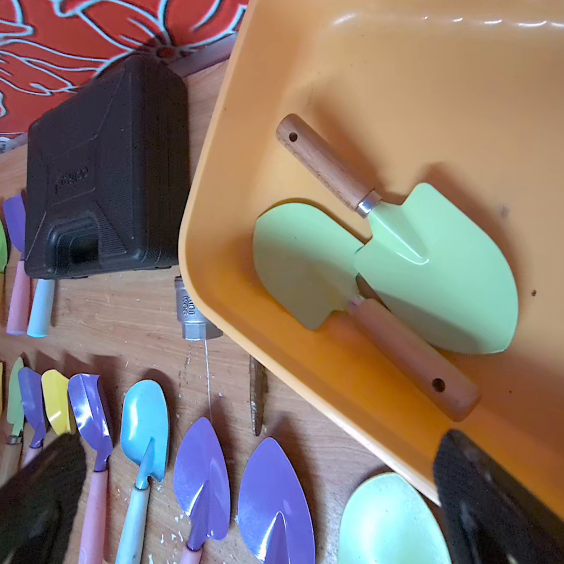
How far should the hand move laterally to line up with the blade at (306, 248), in inches? -> 1.3 inches right
Fingertips: closer than 30 inches to the black tool case at (105, 198)? Write 1 for yes and 0 for no. -> 1
Is the wooden handle at (427, 367) left or right of the robot hand? -> Right
